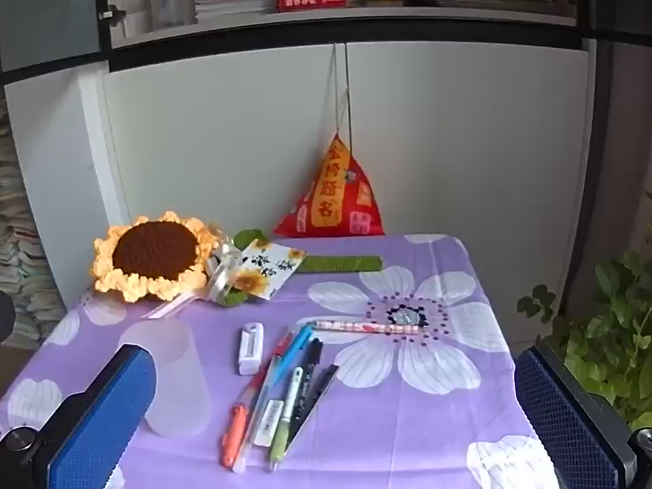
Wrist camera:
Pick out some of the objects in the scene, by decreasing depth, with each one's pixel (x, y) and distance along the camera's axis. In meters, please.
- crochet sunflower: [165, 257]; 0.561 m
- white eraser: [250, 353]; 0.449 m
- pen: [243, 420]; 0.369 m

